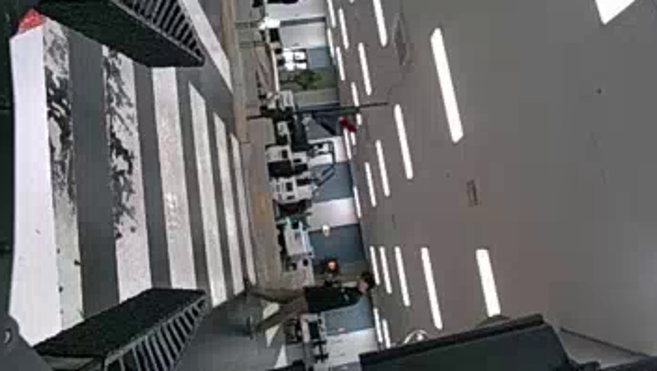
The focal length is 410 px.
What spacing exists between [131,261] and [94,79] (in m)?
1.044

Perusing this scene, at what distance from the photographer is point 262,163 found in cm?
784.4

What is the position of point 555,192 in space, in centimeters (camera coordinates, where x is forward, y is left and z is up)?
(266.2, -154.5, -5.1)

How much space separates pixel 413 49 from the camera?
544.1 centimetres

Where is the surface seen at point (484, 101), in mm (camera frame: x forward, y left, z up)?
(3542, -1403, 756)

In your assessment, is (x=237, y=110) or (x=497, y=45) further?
(x=237, y=110)

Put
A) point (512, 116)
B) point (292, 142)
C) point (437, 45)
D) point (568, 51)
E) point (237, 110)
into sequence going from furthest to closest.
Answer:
1. point (292, 142)
2. point (237, 110)
3. point (437, 45)
4. point (512, 116)
5. point (568, 51)

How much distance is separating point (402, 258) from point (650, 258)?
21.221 ft

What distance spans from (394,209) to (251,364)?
439.2 cm

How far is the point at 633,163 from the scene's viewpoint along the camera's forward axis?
1937mm

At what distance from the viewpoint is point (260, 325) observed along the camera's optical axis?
6.022 m

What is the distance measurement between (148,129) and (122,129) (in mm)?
426

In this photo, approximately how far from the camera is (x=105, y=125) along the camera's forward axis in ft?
7.619

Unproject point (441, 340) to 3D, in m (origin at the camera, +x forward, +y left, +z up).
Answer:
(1.460, -0.412, -0.563)

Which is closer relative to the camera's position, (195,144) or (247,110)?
(195,144)

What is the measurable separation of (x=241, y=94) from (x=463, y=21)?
4.078 meters

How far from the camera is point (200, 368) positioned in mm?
3290

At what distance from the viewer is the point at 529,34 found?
2.671m

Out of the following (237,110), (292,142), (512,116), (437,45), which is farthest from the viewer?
(292,142)

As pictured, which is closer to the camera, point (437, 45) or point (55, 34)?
point (55, 34)

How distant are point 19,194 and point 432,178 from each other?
528.2 centimetres

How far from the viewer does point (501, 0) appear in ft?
9.780

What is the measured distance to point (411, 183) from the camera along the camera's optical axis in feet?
21.835
